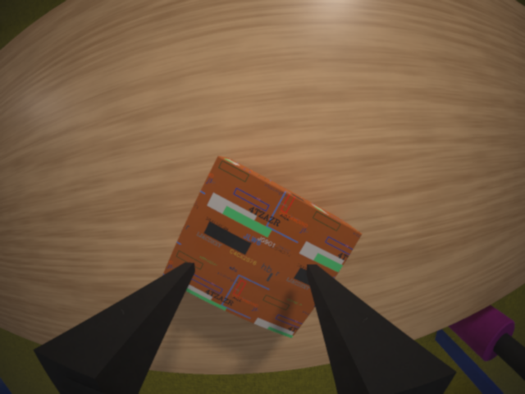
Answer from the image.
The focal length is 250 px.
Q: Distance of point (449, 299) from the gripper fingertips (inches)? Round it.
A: Around 11 in to point (449, 299).
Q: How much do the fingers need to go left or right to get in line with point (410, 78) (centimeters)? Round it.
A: 16 cm right.
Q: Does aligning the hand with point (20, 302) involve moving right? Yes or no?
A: No.
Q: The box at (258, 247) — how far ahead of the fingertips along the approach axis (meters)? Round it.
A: About 0.02 m, forward only.
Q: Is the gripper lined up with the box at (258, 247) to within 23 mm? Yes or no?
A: Yes.
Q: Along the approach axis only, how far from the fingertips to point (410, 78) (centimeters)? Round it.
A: 8 cm ahead.
